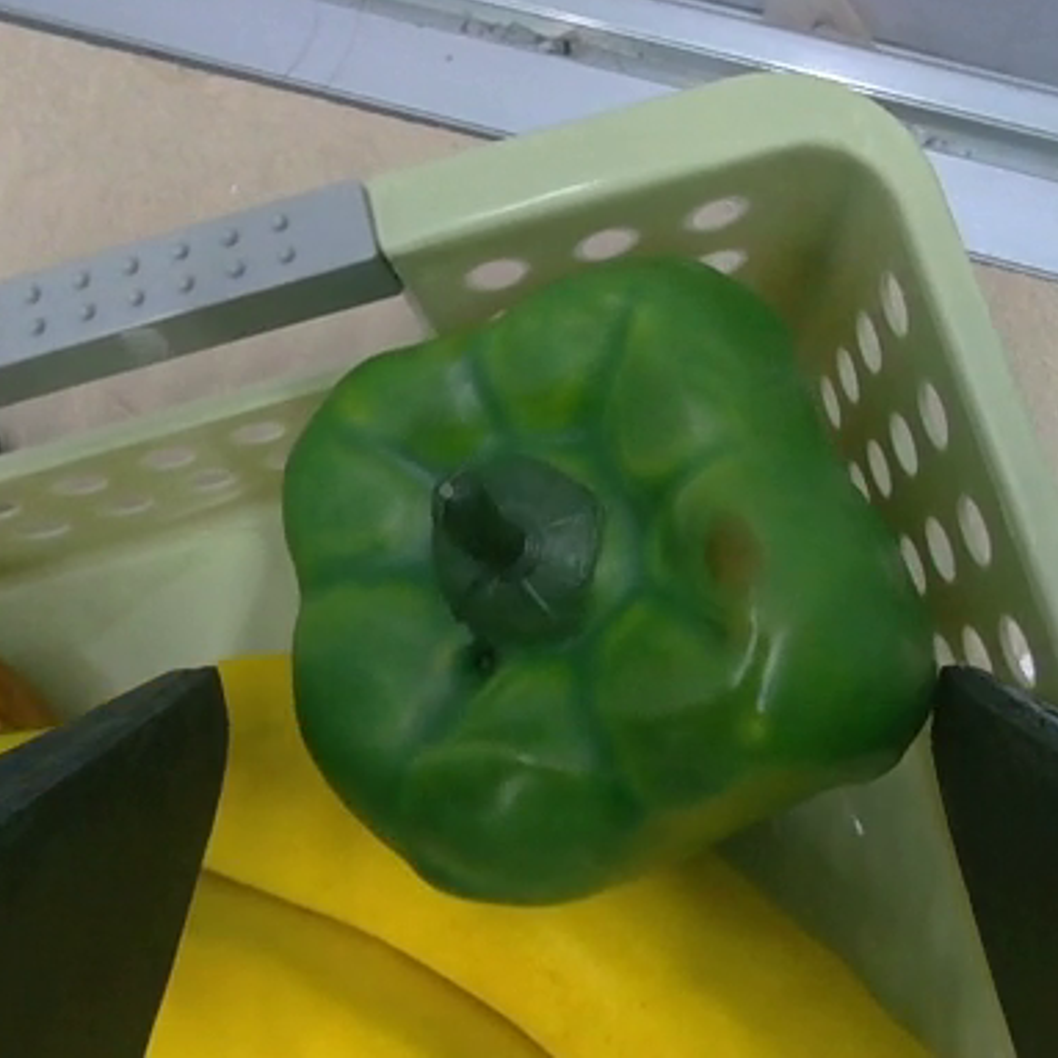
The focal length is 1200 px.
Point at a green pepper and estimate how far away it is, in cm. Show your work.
Location: (617, 656)
Edge pixels: (296, 706), (848, 472)
Size in the image = sqrt((848 - 296)^2 + (706 - 472)^2) = 600 px
Actual size: about 6.6 cm
Depth = focal length * actual size / size in the image = 1200 * 6.6 / 600 = 13.2 cm
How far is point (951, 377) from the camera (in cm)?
13.5
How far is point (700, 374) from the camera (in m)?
0.129
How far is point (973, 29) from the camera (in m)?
0.265
